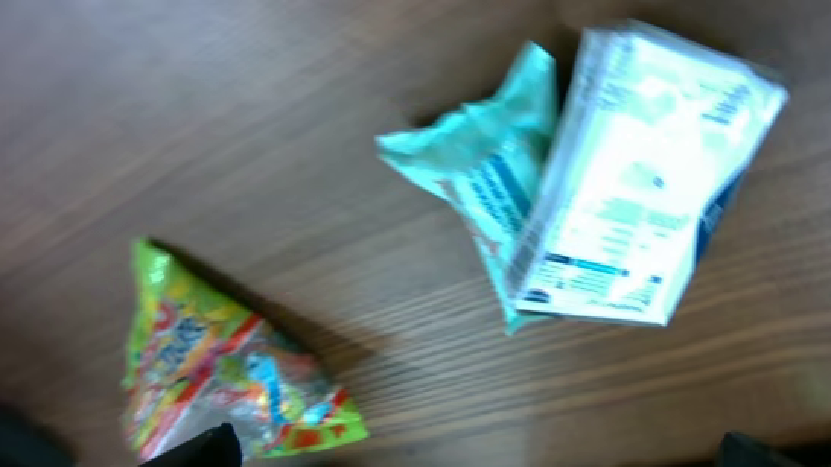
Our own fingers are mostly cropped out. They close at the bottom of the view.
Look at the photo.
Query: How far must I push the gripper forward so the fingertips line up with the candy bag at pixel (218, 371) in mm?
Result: 173 millimeters.
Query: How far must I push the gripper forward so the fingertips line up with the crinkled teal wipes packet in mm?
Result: 130 millimeters.
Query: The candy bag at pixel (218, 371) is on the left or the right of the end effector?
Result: Left.
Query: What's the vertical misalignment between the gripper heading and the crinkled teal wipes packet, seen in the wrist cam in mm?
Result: 30 millimeters up.
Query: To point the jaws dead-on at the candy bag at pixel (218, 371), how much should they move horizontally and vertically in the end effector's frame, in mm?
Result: 157 millimeters left and 107 millimeters down.
